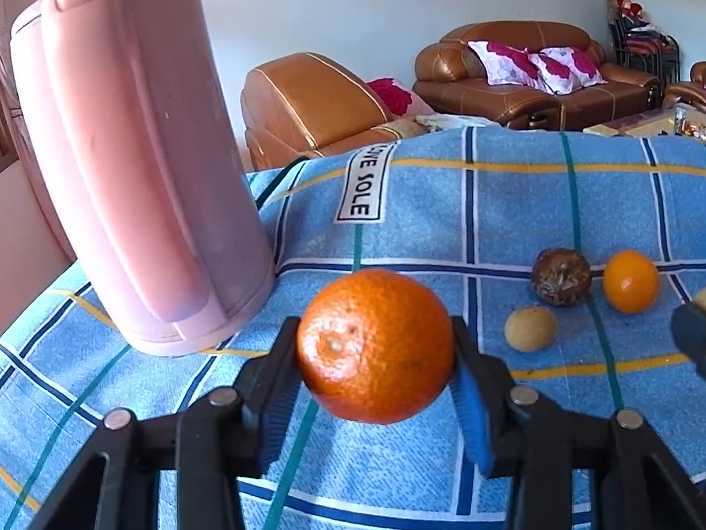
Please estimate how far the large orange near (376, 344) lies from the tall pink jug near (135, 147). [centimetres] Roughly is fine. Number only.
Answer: 10
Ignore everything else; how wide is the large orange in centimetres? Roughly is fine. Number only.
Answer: 4
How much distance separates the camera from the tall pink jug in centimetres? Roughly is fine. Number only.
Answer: 10
